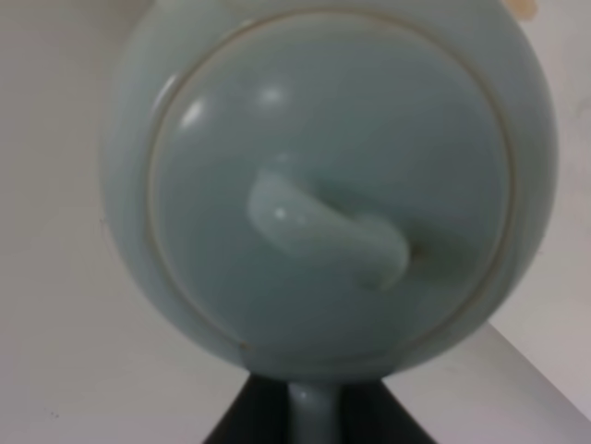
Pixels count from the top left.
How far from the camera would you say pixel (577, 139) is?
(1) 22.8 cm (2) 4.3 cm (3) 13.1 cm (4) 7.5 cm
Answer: 1
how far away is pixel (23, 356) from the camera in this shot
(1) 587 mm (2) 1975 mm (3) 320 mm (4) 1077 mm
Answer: 3
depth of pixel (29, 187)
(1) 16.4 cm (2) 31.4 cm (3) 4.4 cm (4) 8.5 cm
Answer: 2
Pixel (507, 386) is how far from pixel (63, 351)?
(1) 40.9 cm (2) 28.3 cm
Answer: 2
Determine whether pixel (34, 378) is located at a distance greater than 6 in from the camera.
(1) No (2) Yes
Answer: 2
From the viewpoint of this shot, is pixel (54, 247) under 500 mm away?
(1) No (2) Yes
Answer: 2
